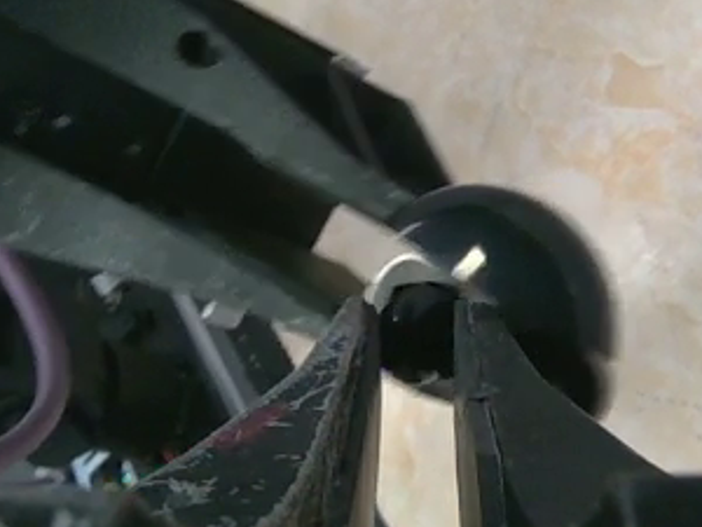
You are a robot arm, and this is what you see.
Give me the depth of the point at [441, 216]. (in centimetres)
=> 15.7 centimeters
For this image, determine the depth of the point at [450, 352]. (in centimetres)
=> 14.6 centimeters
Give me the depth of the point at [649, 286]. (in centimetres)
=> 42.1 centimeters
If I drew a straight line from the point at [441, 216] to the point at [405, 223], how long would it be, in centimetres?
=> 1.4 centimeters
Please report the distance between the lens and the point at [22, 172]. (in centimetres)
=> 19.3 centimeters
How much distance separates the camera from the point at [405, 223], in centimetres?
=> 17.0 centimeters
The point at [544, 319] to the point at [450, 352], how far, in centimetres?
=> 1.8 centimeters
